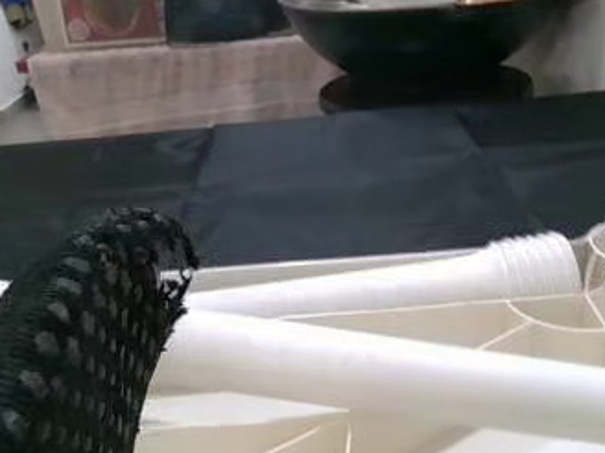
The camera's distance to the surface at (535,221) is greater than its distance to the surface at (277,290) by 135 millimetres.
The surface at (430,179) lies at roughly 562 millimetres from the camera.
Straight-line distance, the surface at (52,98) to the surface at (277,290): 1040 millimetres.
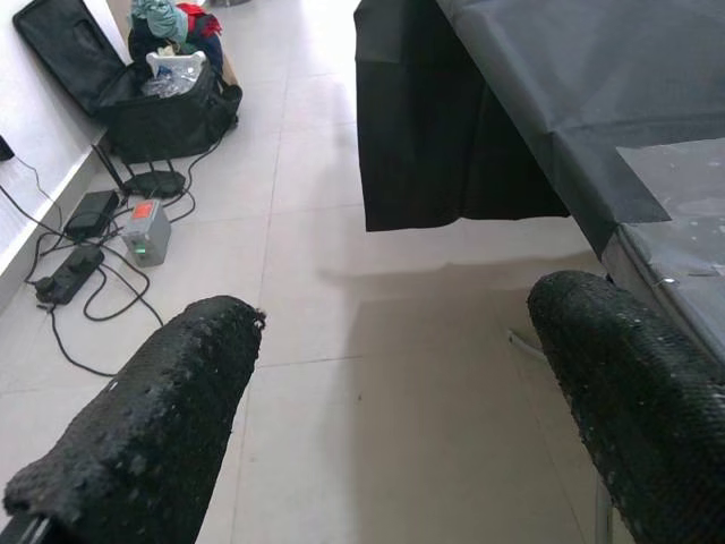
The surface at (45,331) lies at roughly 1135 millimetres from the camera.
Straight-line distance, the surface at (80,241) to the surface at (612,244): 1502 millimetres.
